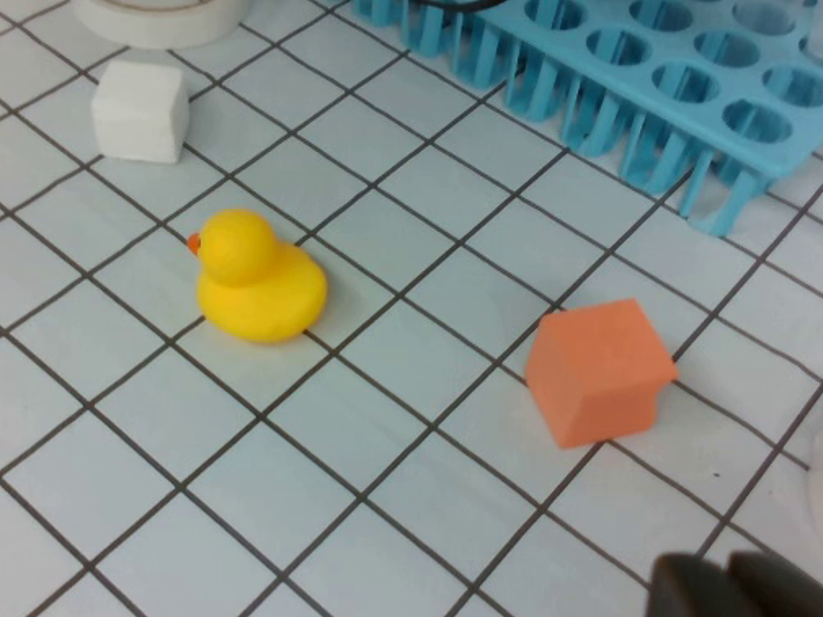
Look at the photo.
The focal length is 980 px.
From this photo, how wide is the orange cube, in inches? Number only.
2.0
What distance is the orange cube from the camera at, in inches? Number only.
13.1
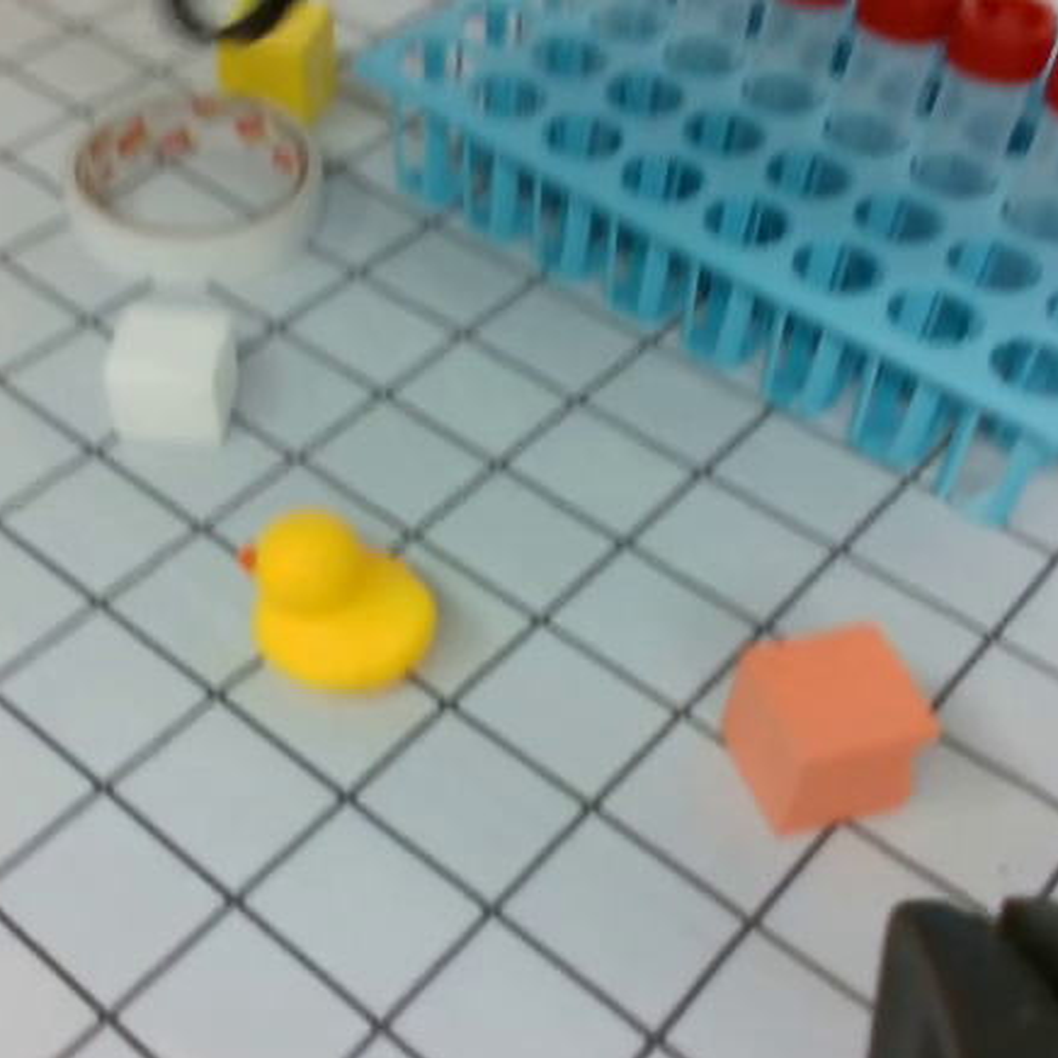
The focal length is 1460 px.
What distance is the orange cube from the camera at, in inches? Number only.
13.7
